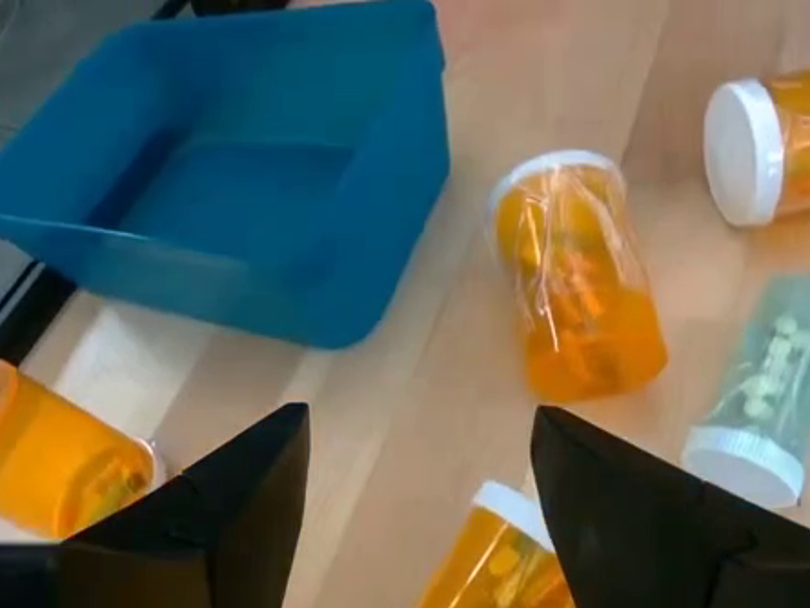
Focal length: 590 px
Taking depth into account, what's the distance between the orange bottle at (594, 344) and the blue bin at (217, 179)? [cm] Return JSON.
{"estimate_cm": 22.2}
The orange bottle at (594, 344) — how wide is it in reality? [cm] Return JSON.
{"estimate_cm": 3.5}
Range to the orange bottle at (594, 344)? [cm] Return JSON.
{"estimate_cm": 16.3}
